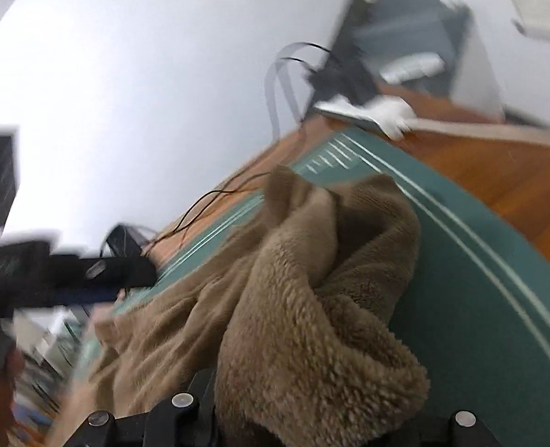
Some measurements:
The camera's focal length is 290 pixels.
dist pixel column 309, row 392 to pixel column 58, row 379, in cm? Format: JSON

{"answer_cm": 331.7}

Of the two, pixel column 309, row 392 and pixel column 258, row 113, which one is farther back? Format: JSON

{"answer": "pixel column 258, row 113"}

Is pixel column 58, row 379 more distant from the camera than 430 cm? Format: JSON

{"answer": false}

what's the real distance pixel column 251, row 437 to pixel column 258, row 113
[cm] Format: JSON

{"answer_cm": 193.5}

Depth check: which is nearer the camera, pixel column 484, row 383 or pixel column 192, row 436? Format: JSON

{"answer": "pixel column 192, row 436"}

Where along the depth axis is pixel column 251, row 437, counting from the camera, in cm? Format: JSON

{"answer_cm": 6.6}

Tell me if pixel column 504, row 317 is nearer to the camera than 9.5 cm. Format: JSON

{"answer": false}

